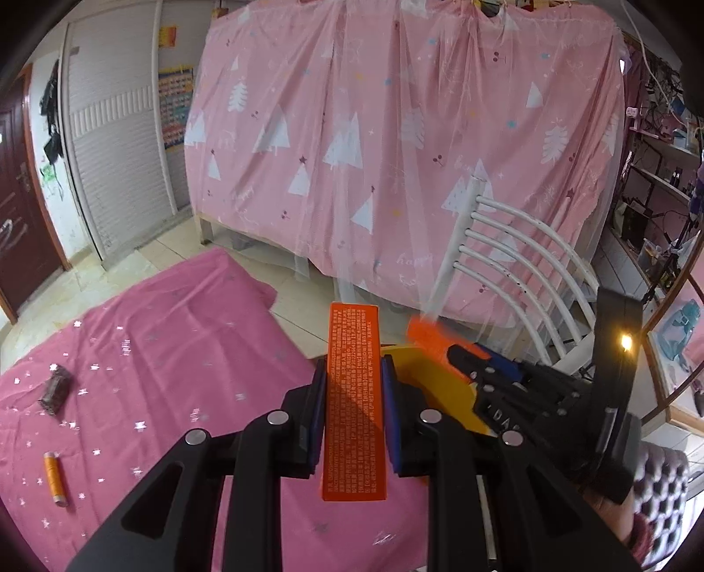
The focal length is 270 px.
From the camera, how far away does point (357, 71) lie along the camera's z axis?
730 mm

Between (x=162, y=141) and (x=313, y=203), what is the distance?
1506mm

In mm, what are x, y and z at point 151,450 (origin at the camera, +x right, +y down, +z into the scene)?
(-166, 123, 149)

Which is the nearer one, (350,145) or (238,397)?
(238,397)

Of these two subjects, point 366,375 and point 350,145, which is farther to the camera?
point 350,145

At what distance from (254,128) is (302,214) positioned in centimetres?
49.9

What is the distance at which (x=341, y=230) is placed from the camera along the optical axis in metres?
1.046

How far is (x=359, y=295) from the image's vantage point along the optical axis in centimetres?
119.4

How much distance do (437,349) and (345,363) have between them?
12.9 centimetres

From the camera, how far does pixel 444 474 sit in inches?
2.18

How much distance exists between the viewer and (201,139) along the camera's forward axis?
113.8cm

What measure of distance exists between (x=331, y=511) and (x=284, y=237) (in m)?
1.186

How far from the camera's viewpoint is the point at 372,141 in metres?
0.848

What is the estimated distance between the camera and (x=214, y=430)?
0.581ft

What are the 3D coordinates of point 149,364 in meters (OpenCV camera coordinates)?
(-0.203, 0.064, 0.207)

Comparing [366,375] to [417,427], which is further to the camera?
[366,375]

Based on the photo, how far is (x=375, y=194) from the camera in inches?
36.39

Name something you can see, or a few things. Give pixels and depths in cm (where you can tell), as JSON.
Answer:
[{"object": "dark wrapper", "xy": [55, 390]}, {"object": "bin", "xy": [453, 396], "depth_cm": 38.2}, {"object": "pink curtain", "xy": [396, 154], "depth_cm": 84.8}, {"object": "flat orange box", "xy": [354, 339], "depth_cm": 12.5}, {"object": "pink table", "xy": [176, 343], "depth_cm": 23.0}, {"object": "orange thread spool", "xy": [54, 478]}]
